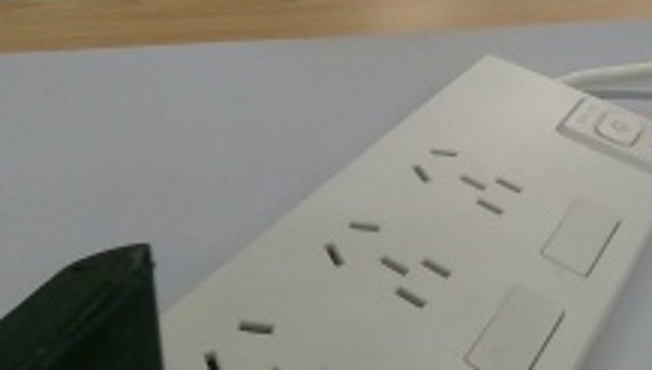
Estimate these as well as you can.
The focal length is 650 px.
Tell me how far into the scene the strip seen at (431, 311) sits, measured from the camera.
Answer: 6.2 inches.
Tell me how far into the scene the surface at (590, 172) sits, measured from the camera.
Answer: 8.1 inches.
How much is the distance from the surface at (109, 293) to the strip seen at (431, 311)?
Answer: 3.8 inches.
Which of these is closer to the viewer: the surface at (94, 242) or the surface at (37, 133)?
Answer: The surface at (94, 242).
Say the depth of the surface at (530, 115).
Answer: 8.9 inches.
